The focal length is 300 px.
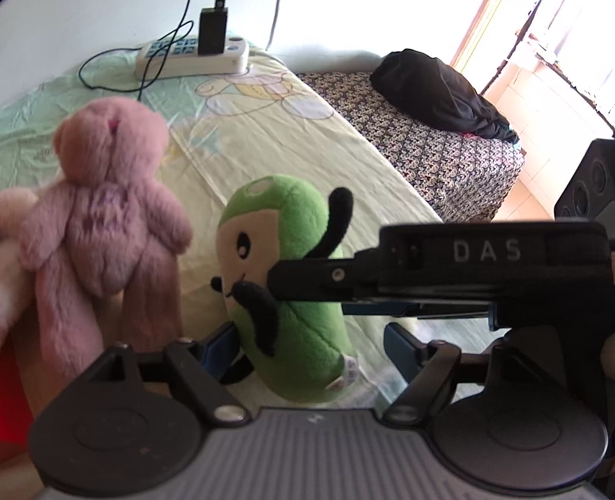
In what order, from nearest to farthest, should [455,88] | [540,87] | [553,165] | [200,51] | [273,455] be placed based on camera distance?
[273,455]
[200,51]
[455,88]
[540,87]
[553,165]

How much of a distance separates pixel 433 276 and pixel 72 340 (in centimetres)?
15.0

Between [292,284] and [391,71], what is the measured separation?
69.9 cm

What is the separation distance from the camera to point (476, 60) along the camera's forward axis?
92.9cm

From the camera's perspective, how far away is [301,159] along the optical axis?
0.273 m

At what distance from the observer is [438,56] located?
876mm

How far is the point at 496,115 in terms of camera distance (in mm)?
713

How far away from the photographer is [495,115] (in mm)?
707

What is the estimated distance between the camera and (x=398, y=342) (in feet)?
0.399

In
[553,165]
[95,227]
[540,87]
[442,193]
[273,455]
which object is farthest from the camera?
[553,165]

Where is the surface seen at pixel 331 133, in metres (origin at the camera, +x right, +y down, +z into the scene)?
(0.026, -0.130, 0.309)

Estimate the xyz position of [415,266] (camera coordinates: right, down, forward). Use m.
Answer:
(0.027, 0.004, 0.069)

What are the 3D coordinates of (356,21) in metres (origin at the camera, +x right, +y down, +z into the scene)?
(0.126, -0.624, 0.614)

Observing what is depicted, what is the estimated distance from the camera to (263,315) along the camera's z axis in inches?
4.68

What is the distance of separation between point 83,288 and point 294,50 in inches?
28.58

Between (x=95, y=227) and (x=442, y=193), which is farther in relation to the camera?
(x=442, y=193)

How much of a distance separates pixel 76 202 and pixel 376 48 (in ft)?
3.041

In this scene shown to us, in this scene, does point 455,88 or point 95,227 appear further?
point 455,88

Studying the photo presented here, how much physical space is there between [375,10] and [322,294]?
2.839ft

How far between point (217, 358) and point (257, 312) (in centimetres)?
2.6

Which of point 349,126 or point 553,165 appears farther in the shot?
point 553,165

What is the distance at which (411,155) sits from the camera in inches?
21.64

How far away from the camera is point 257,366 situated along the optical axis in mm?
132
